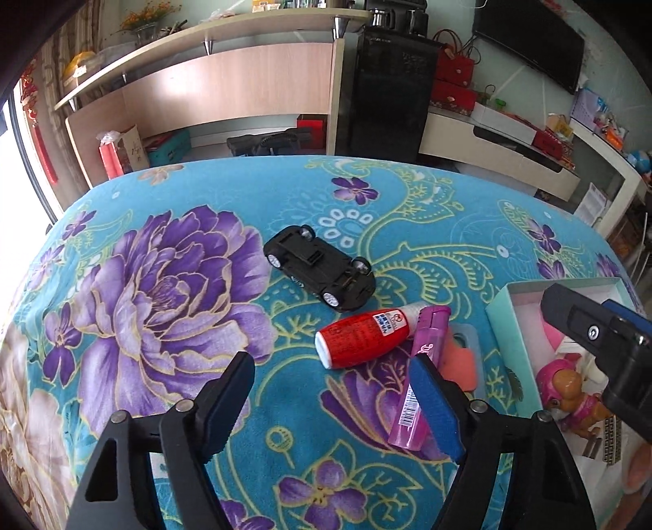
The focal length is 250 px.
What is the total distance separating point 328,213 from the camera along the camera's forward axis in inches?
8.16

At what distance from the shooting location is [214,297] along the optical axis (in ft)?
0.52

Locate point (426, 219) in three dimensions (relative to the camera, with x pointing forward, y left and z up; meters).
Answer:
(0.212, -0.088, 0.063)

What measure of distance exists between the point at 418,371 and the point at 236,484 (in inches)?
4.22

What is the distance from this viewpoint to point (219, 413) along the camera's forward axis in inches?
2.61

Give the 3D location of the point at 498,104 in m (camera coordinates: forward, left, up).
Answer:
(0.972, -1.045, 1.143)

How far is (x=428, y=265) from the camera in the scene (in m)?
0.18

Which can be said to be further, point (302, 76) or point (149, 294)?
point (302, 76)

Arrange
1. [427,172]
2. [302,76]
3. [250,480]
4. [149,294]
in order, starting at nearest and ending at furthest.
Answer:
[250,480] → [149,294] → [427,172] → [302,76]

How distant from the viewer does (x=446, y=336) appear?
0.13 m

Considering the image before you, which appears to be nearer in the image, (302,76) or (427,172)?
(427,172)

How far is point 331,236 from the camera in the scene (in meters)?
0.19

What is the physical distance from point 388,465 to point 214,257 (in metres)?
0.18

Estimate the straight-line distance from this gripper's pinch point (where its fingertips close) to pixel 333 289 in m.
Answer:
0.04

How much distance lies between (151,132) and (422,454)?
1.71m

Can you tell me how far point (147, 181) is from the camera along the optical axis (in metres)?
0.24

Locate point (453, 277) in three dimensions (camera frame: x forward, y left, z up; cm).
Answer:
(18.0, -9.6, 0.8)

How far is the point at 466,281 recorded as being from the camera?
178 millimetres

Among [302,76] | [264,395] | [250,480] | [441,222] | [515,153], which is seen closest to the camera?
[250,480]

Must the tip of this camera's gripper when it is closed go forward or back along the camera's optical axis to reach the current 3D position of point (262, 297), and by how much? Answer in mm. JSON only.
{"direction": "forward", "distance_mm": 29}

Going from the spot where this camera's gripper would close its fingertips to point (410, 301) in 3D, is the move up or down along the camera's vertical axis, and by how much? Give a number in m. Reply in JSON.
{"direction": "up", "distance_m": 0.025}

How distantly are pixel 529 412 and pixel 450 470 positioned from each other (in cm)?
6.0

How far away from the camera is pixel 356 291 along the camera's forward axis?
14.4cm

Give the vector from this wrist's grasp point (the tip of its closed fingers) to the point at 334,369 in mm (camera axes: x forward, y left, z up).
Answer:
(6, -3, -12)

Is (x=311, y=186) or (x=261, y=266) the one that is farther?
(x=311, y=186)

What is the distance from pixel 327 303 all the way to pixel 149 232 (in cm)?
18.9

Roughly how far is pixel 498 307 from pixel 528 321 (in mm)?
49
